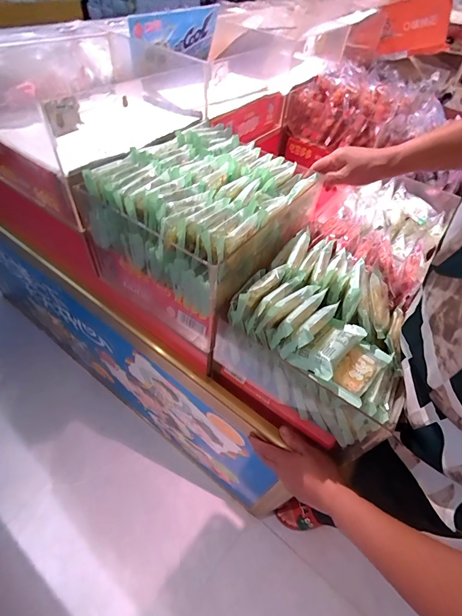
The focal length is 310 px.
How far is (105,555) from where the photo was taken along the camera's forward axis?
3.157ft

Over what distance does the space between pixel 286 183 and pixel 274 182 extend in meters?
0.034

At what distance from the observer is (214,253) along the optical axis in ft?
1.249

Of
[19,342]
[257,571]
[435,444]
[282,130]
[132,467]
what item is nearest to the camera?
[435,444]

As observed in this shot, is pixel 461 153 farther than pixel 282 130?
No

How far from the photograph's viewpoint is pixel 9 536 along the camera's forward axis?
37.82 inches

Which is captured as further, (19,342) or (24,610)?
(19,342)

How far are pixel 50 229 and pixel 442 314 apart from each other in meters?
0.672

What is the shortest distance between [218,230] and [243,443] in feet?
1.489

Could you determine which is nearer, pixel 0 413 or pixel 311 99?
pixel 311 99

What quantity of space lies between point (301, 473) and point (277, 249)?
334 millimetres

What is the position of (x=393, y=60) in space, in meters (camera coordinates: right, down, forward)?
(0.560, -0.852, 1.079)

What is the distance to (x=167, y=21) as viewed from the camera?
67.0 cm

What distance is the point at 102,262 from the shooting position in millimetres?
536

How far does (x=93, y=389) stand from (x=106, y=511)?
430 mm

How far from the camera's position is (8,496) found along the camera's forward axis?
102.2 centimetres

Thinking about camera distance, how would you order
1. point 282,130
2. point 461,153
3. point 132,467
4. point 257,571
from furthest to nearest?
point 132,467 → point 257,571 → point 282,130 → point 461,153

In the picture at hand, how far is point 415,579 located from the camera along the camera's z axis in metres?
0.273

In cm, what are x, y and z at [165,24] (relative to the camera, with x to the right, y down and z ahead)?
(-13.9, -60.6, 66.9)

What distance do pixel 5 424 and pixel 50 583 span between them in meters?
0.540

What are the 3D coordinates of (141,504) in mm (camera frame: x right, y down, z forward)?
(-301, 663, 1054)

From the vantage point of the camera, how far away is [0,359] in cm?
124.9

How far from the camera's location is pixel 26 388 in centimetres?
123.2
